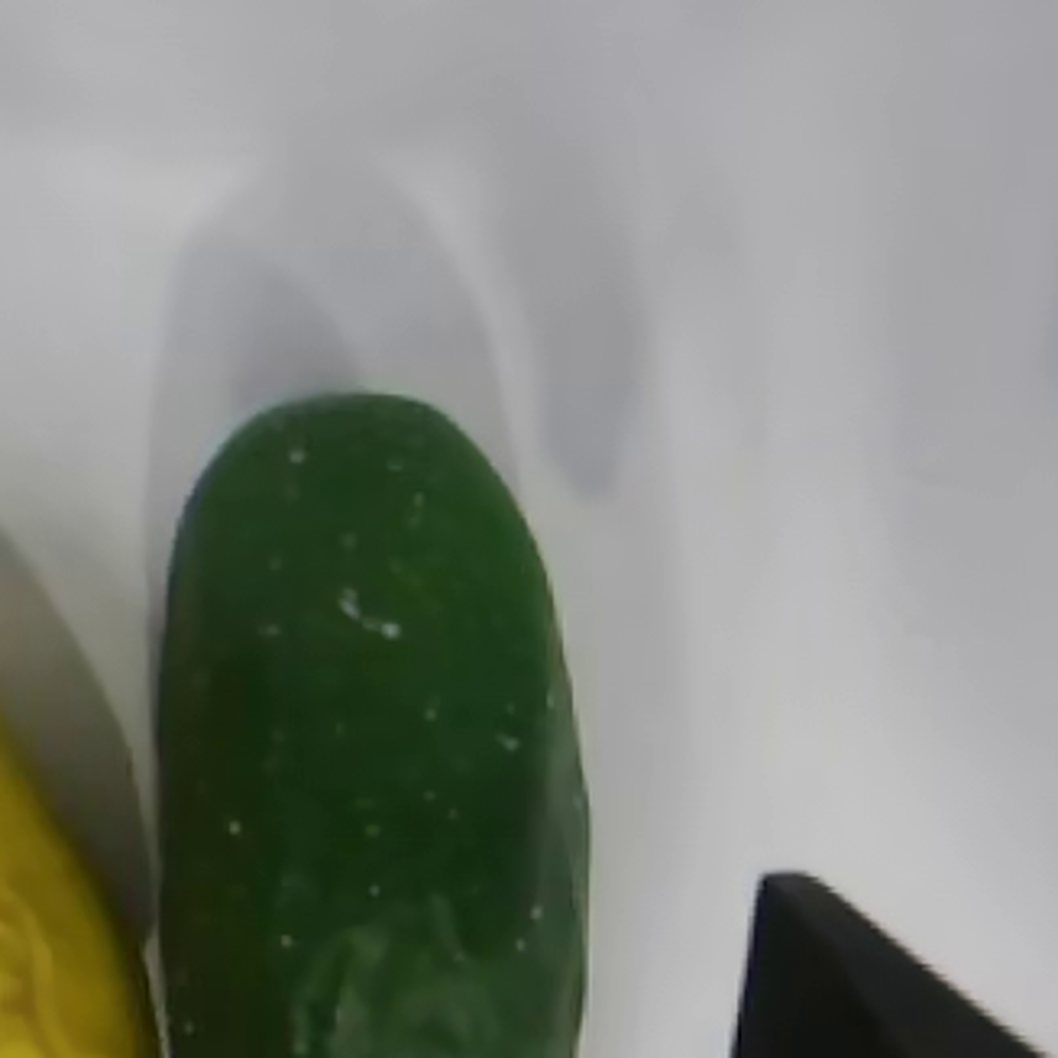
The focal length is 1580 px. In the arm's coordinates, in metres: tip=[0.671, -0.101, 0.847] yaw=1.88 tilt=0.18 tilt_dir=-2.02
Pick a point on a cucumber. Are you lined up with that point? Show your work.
Cucumber: pixel (360, 975)
Going straight down, the gripper lands at: (335, 913)
Gap right in the image: about 0.003 m
Gap up in the image: about -0.005 m
Image right, in the arm's axes = (cos(yaw), sin(yaw)) = (cos(1.88), sin(1.88)) = (-0.304, 0.953)
Image up, in the arm's axes = (-sin(yaw), cos(yaw)) = (-0.953, -0.304)
Move = gap right * image right + gap up * image up = 0.003 * (-0.304, 0.953) + (-0.005) * (-0.953, -0.304) = (0.004, 0.004) m
Goal = tip + move = (0.671, -0.101) + (0.004, 0.004) = (0.675, -0.097) m
Length of the move = sqrt(0.004^2 + 0.004^2) = 0.006 m
Lined up (within 0.02 m)? 0.006 < 0.02, so yes
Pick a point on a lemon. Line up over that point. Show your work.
Lemon: pixel (4, 1036)
Going straight down, the gripper lands at: (335, 913)
Gap right in the image: about -0.031 m
Gap up in the image: about -0.016 m
Image right, in the arm's axes = (cos(yaw), sin(yaw)) = (cos(1.88), sin(1.88)) = (-0.304, 0.953)
Image up, in the arm's axes = (-sin(yaw), cos(yaw)) = (-0.953, -0.304)
Move = gap right * image right + gap up * image up = -0.031 * (-0.304, 0.953) + (-0.016) * (-0.953, -0.304) = (0.025, -0.025) m
Goal = tip + move = (0.671, -0.101) + (0.025, -0.025) = (0.696, -0.126) m
Length of the move = sqrt(0.025^2 + (-0.025)^2) = 0.035 m
Already lined up (within 0.02 m)? 0.035 >= 0.02, so no
